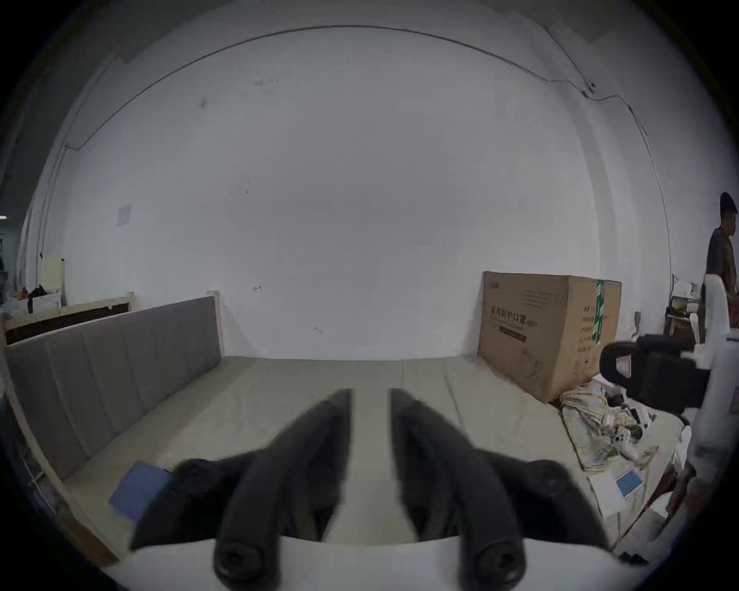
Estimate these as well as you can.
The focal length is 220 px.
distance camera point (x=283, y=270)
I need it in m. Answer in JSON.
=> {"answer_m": 1.073}
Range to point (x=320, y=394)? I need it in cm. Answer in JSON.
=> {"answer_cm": 77.4}
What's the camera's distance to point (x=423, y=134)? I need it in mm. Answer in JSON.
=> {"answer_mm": 1022}
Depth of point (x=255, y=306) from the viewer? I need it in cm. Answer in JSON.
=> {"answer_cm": 108.3}
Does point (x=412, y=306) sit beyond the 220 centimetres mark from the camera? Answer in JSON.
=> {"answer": false}
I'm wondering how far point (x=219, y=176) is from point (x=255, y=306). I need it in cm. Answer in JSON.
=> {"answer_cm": 82.7}
